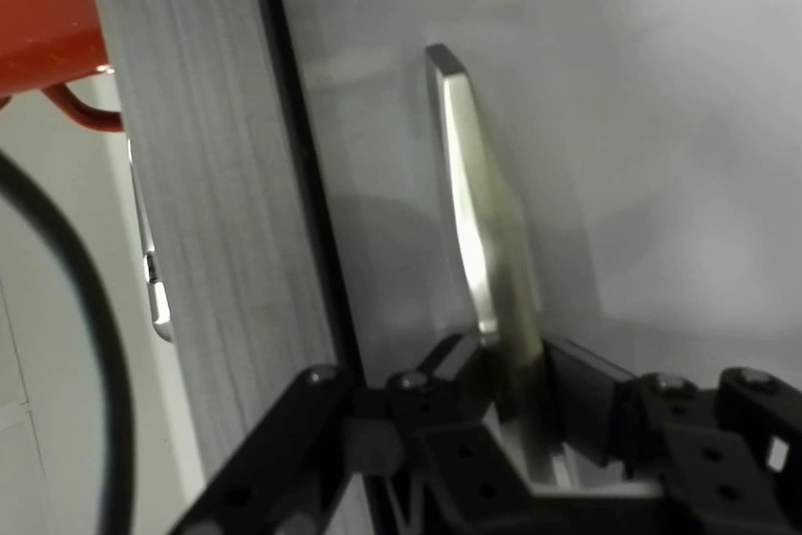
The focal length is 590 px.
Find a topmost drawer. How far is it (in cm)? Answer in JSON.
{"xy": [678, 177], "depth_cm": 15.8}
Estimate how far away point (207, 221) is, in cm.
13.9
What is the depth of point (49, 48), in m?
0.182
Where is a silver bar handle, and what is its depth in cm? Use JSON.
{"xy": [476, 200], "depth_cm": 14.3}
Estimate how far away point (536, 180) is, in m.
0.156
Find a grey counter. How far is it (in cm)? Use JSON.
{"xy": [209, 194], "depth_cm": 13.9}
